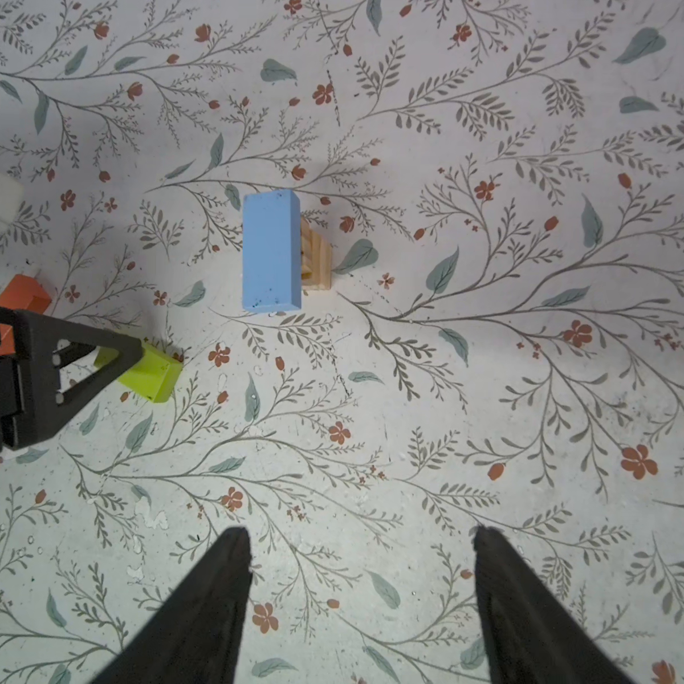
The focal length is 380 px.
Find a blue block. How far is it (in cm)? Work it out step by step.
Position in the image: (272, 210)
Edge pixels: (272, 191), (272, 311)
Apparent size = 311 - 191 = 120 px
True size ≈ 6.2 cm
Depth = focal length * true size / apparent size = 380 * 6.2 / 120 = 19.6 cm
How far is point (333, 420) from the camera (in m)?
0.260
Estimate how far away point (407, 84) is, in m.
0.280
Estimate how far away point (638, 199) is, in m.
0.239
